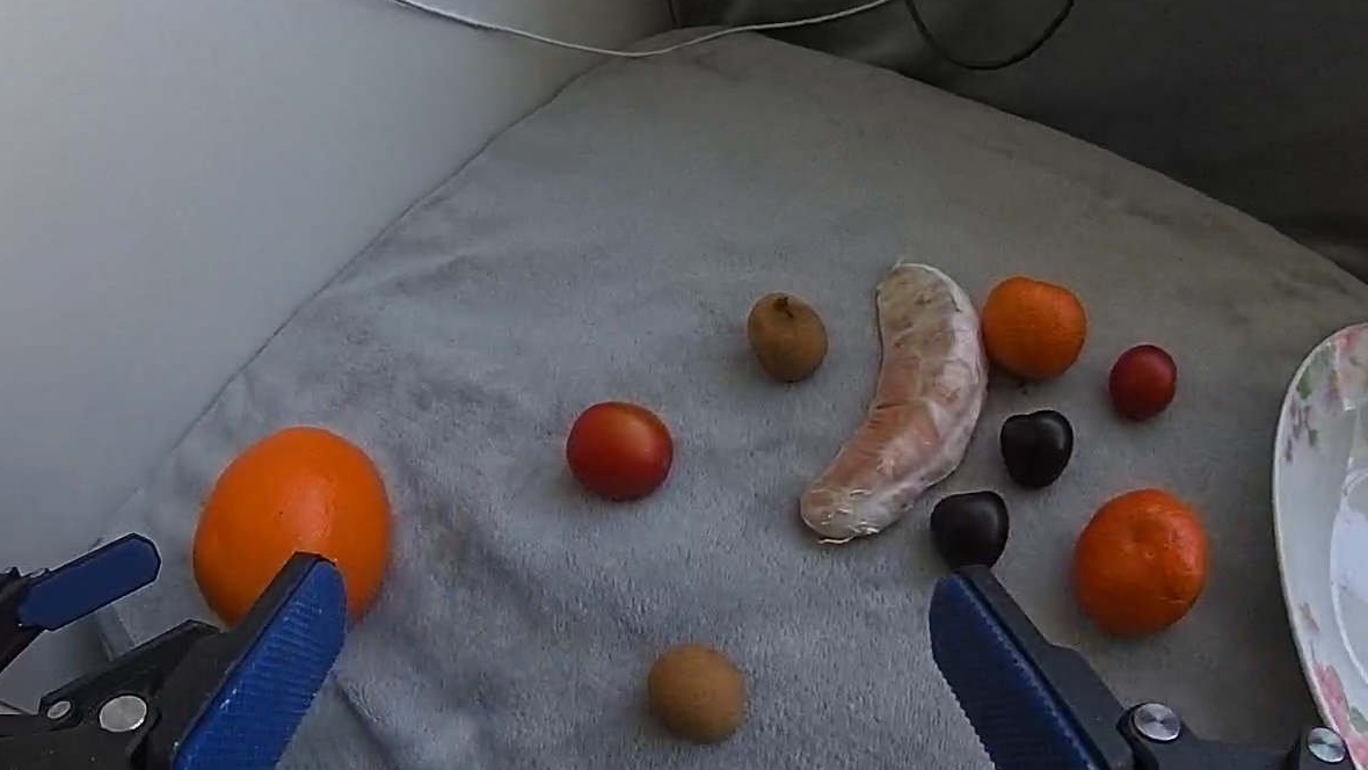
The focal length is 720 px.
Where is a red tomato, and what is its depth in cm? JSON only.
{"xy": [620, 450], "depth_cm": 21.7}
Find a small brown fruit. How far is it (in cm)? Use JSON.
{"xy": [697, 691], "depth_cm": 16.9}
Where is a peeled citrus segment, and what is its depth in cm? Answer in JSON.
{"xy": [911, 431], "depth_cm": 20.0}
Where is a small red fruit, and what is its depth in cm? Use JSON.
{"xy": [1143, 383], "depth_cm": 19.0}
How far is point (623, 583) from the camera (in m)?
0.209
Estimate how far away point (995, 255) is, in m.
0.253
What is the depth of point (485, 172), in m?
0.362
